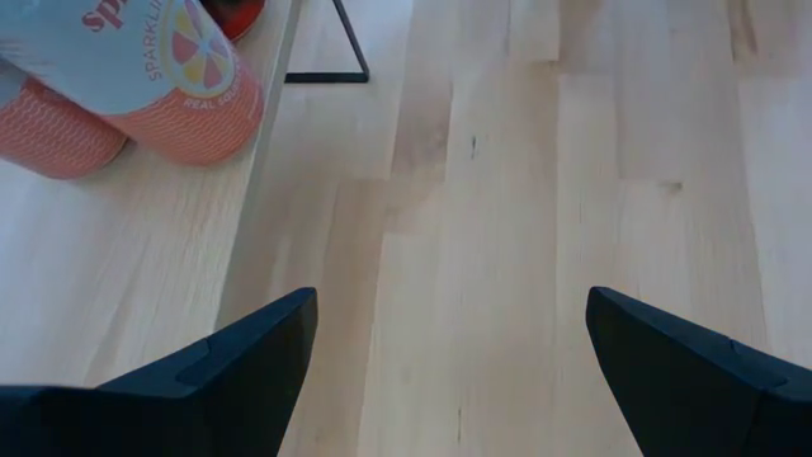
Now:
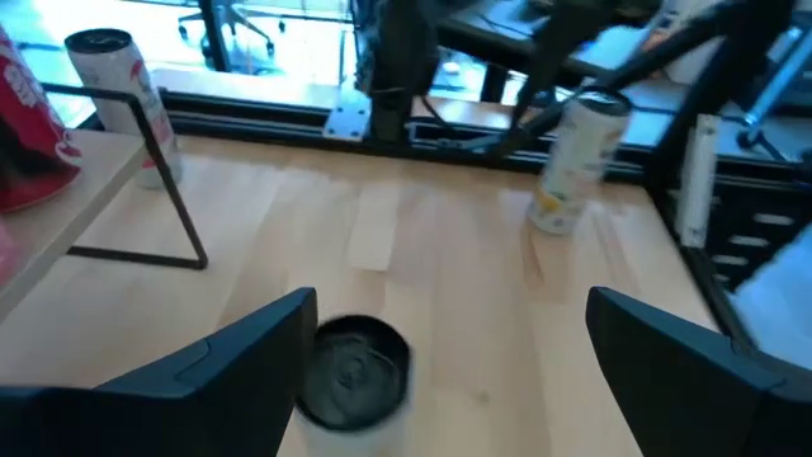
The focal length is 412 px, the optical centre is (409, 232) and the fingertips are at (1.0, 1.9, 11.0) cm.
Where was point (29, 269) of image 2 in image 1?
[269, 103]
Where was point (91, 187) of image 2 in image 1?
[280, 7]
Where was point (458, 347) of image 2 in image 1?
[646, 138]
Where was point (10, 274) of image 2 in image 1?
[259, 116]
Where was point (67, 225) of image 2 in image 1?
[278, 53]
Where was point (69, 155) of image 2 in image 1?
out of view
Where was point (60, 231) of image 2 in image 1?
[275, 63]
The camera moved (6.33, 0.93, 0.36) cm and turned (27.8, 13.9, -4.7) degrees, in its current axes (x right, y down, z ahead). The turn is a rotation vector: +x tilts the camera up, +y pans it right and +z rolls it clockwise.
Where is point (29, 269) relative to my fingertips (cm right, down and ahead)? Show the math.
In image 1: (269, 103)
Lens distortion: small
With the camera's turn undone = (269, 103) rotated by (-27.8, -13.9, 4.7) degrees = (156, 289)
Shift in x = 156 - 29 = 127 px
Pixels from centre = 156 - 409 = -253 px
Depth = (focal length * move right - pixels from centre * move ahead) / shift = (412 * 6.33 - (-253) * 0.36) / 127 = (2607.96 - (-91.08)) / 127 = 2699.04 / 127 = 21.3 cm
Right of the camera ≈ -19.9 cm
Down from the camera ≈ 2.0 cm
Offset = (right, down, depth) - fingertips = (-19.9, 2.0, 21.3) - (1.0, 1.9, 11.0) = (-20.9, 0.1, 10.3) cm
Is that point where the fingertips would close? no
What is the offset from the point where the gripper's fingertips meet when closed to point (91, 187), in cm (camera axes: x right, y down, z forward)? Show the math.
In image 1: (280, 7)
Lens distortion: small
With the camera's turn undone = (280, 7) rotated by (-27.8, -13.9, 4.7) degrees = (196, 203)
Shift in x = 196 - 91 = 105 px
Pixels from centre = 196 - 409 = -213 px
Depth = (focal length * move right - pixels from centre * move ahead) / shift = (412 * 6.33 - (-213) * 0.36) / 105 = (2607.96 - (-76.68)) / 105 = 2684.64 / 105 = 25.6 cm
Right of the camera ≈ -20.0 cm
Down from the camera ≈ -2.9 cm
Offset = (right, down, depth) - fingertips = (-20.0, -2.9, 25.6) - (1.0, 1.9, 11.0) = (-21.0, -4.8, 14.6) cm
Is that point where the fingertips would close? no
